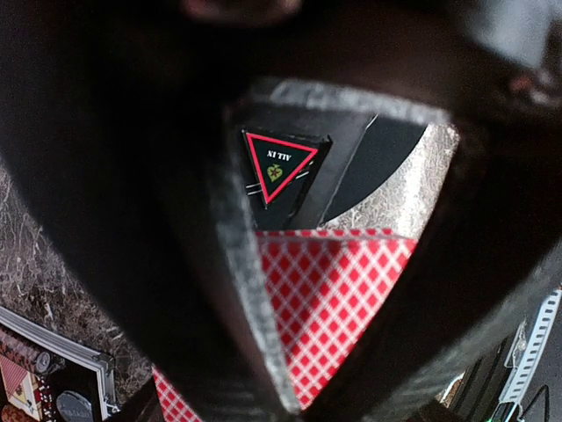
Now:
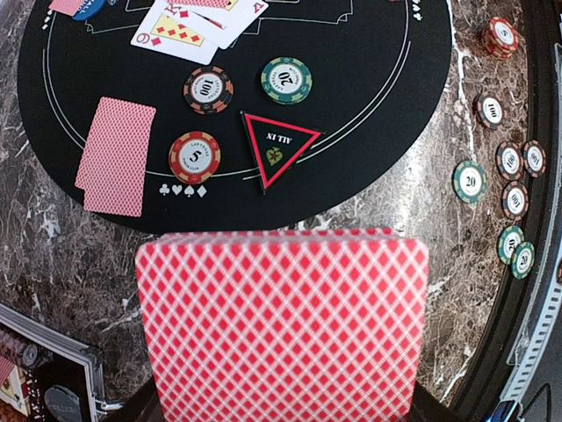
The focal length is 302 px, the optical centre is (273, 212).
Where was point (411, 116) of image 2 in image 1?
[405, 130]
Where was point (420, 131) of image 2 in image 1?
[413, 145]
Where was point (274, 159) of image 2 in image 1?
[274, 175]
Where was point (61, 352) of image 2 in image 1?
[74, 359]
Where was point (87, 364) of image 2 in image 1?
[99, 370]
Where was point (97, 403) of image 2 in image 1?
[109, 407]
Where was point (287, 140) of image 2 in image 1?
[287, 157]
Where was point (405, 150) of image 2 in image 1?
[399, 164]
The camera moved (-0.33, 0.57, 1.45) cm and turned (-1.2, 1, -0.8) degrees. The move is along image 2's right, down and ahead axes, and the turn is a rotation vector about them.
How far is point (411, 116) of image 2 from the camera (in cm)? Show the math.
In image 1: (405, 130)
Lens distortion: too large to triangulate
Estimated depth ≈ 23.5 cm
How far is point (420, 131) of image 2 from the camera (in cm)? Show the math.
In image 1: (413, 145)
Lens distortion: too large to triangulate
Estimated depth ≈ 23.6 cm
